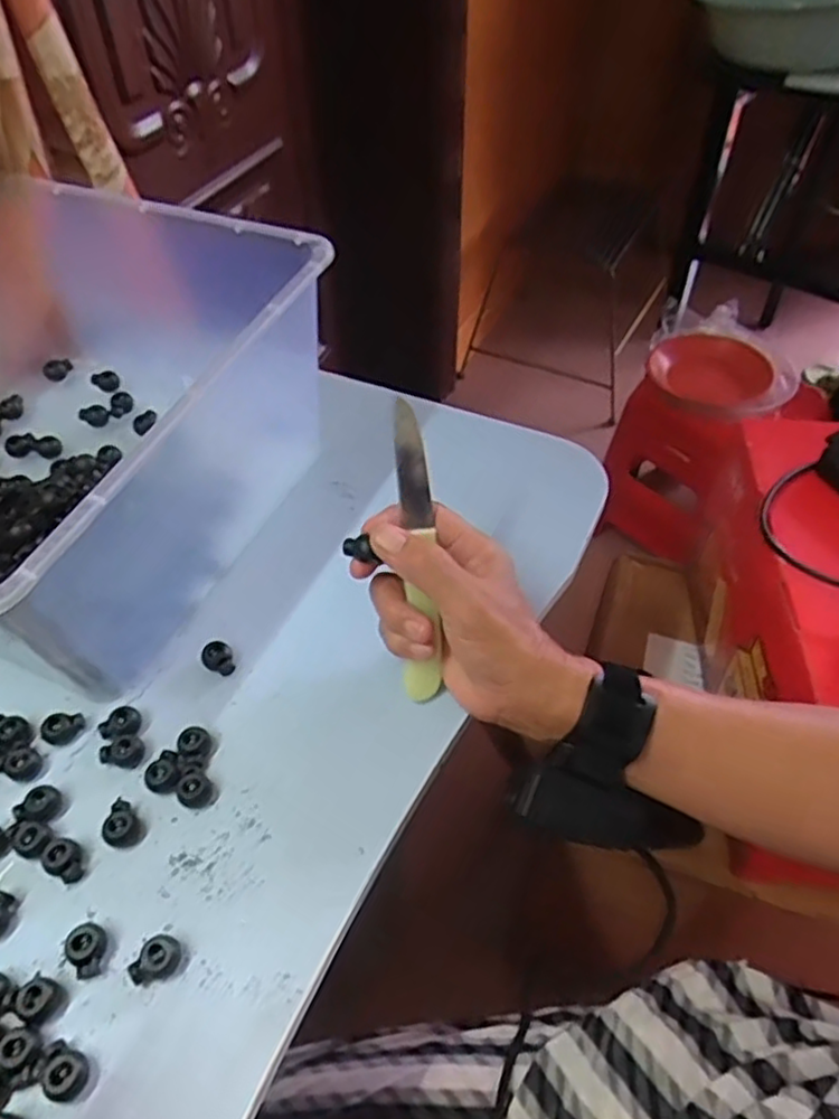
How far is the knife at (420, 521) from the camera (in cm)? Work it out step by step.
Opposite edges: (409, 404), (422, 704)
Physical size parallel to the image plane ≈ 16.5 cm
Size in pixels = √((422 − 409)² + (704 − 404)²) = 300 px
Focal length ≈ 750 px
Distance from the camera = focal length × physical size ÷ size in pixels = 750 × 16.5 ÷ 300 = 41.2 cm
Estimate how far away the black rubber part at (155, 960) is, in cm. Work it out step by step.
Opposite edges: (169, 935), (136, 985)
Physical size parallel to the image plane ≈ 2.7 cm
Size in pixels = √((169 − 136)² + (985 − 935)²) = 60 px
Distance from the camera = focal length × physical size ÷ size in pixels = 750 × 2.7 ÷ 60 = 33.8 cm
